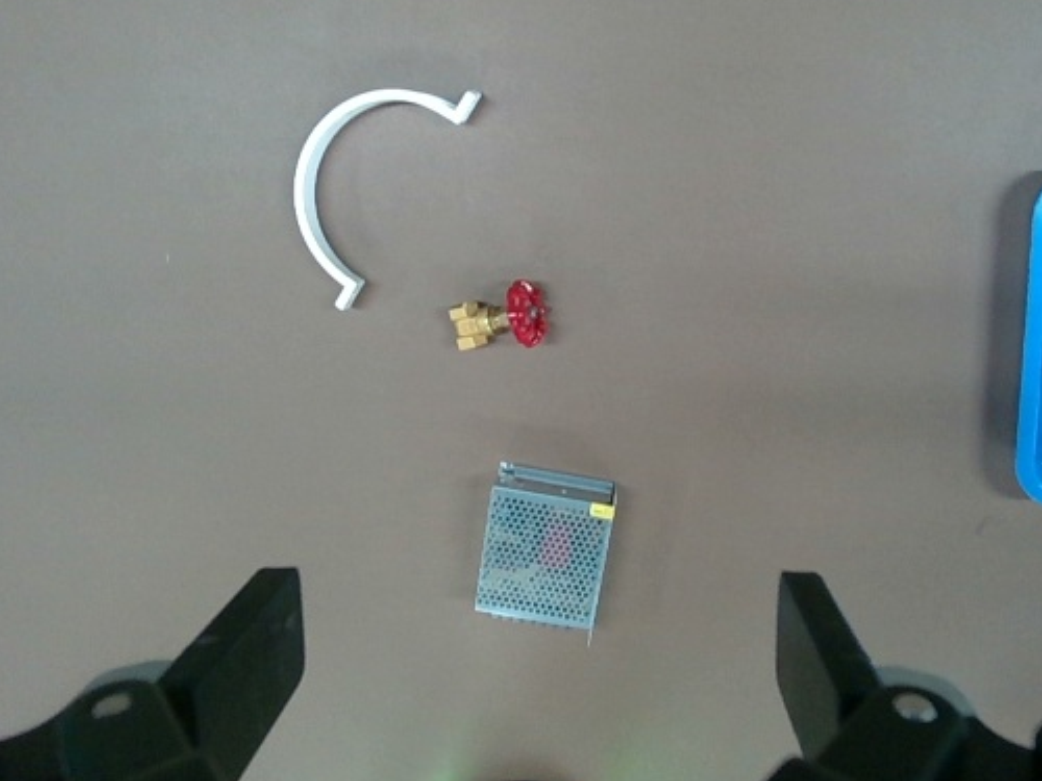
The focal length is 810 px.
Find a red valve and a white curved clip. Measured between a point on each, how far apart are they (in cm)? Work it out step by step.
Red valve: pixel (526, 300), depth ≈ 61.4 cm
White curved clip: pixel (455, 113), depth ≈ 60.9 cm
Offset in the image plane ≈ 15.1 cm
Depth offset = 61.4 - 60.9 = 0.5 cm
Straight-line distance = sqrt(offset in the image plane^2 + depth offset^2) = sqrt(15.1^2 + 0.5^2) = 15.1 cm
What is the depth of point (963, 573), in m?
0.674
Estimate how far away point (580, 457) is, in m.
0.672
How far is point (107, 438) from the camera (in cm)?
68.7
